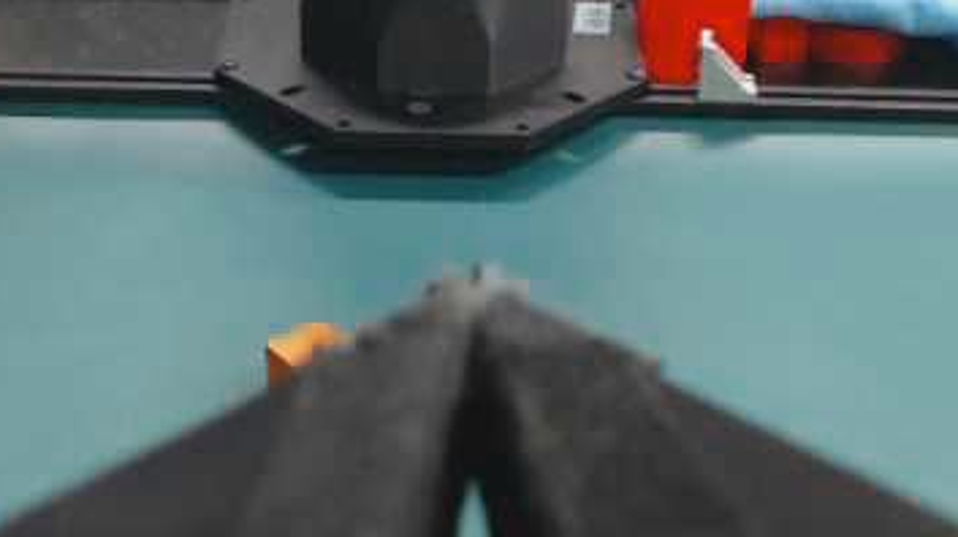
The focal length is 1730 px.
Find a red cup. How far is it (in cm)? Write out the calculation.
Position in the image: (693, 4)
Edges: (639, 9), (750, 9)
Span in the image = 750 - 639 = 111 px
Physical span ~ 5.2 cm
Depth = focal length * physical span / span in the image = 1730 * 5.2 / 111 = 81.0 cm
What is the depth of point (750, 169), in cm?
77.1
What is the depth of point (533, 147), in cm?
75.2
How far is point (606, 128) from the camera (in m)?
0.80
